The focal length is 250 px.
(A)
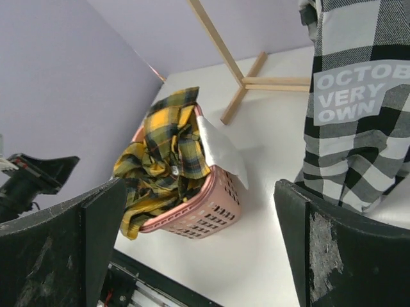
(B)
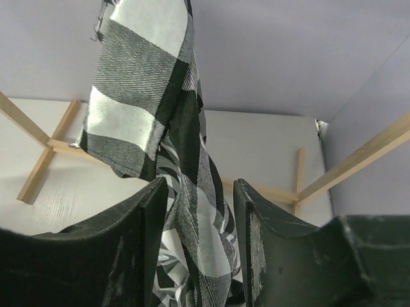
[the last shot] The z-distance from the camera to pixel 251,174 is 0.611 m.
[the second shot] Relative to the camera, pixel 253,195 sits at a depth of 0.113 m.
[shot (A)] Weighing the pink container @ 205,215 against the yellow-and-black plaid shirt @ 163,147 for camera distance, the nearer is the pink container.
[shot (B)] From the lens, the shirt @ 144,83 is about 0.121 m away.
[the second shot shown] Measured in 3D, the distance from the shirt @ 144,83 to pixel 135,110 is 0.016 m.
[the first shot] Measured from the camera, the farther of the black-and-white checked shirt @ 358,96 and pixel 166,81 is pixel 166,81.
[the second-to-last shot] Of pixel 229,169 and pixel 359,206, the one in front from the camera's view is pixel 359,206.
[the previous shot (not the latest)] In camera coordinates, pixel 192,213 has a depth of 0.446 m.
